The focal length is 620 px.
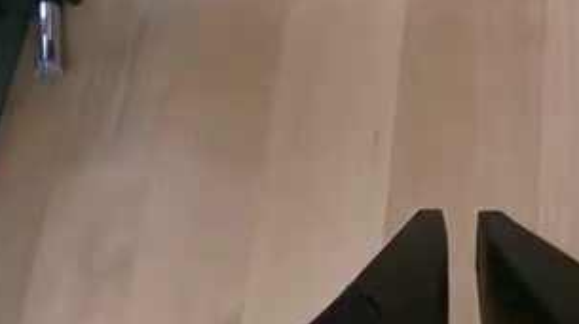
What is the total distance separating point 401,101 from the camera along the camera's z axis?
0.655ft

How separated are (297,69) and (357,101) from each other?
2.8 centimetres

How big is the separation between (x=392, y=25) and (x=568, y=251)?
9.5cm

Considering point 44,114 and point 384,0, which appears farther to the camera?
point 44,114

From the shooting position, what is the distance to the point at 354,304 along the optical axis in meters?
0.070

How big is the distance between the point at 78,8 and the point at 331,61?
128 mm

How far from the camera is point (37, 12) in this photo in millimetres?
288

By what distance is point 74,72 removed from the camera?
0.901 ft

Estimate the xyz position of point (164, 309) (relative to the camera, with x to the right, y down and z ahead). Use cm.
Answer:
(-4.1, 5.0, 22.6)

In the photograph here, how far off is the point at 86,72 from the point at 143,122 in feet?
0.131

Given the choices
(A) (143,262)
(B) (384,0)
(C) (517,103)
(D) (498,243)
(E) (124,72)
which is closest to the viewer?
(D) (498,243)

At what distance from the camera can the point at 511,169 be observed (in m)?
0.177

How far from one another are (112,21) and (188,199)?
90 millimetres

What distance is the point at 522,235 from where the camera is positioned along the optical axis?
0.087 metres

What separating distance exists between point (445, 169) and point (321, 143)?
0.147 ft

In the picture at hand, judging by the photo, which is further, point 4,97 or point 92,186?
point 4,97

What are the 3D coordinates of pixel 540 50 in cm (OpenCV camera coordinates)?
(7.8, -3.5, 18.0)

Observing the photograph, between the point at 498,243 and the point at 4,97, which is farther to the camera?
the point at 4,97

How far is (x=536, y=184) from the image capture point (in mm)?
172

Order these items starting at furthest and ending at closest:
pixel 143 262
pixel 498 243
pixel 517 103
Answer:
pixel 143 262 > pixel 517 103 > pixel 498 243

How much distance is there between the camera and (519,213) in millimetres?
173

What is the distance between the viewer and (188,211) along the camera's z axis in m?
0.230

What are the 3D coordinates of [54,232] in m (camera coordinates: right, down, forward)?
(-0.087, 0.026, 0.259)
